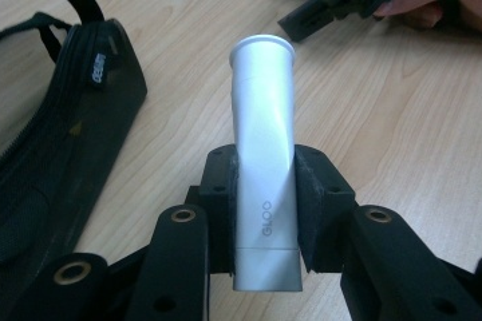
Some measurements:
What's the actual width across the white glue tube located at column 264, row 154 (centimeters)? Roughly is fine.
Roughly 2 cm.

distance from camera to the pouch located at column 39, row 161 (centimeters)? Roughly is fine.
That's 11 cm.

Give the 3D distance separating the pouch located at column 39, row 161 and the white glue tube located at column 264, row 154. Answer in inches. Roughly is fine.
3 in

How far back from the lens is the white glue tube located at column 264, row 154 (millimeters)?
101 mm from the camera.

